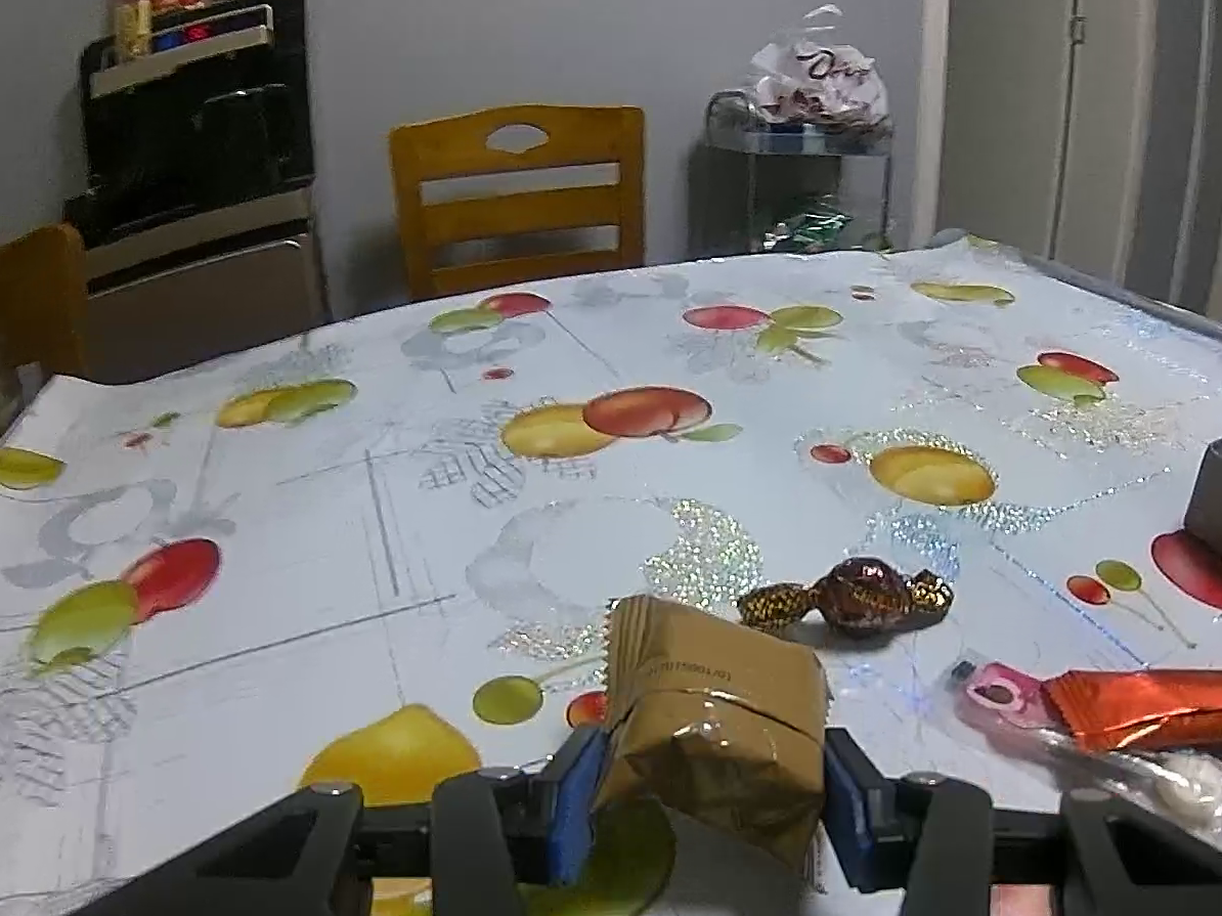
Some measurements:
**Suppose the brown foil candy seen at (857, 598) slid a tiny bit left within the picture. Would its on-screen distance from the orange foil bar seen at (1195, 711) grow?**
yes

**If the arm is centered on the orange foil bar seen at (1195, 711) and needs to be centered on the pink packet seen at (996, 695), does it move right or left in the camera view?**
left

